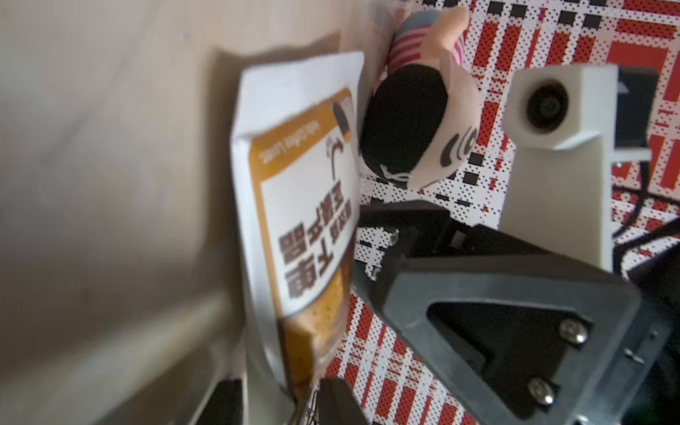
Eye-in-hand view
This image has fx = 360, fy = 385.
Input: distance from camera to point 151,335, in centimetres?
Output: Around 6.3 cm
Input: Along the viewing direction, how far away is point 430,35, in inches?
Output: Around 13.3 in
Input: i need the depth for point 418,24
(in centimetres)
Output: Around 35.8 cm
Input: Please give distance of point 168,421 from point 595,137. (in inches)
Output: Around 7.2 in
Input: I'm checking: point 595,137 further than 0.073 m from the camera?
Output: Yep
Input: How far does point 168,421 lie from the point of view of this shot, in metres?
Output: Around 0.081 m
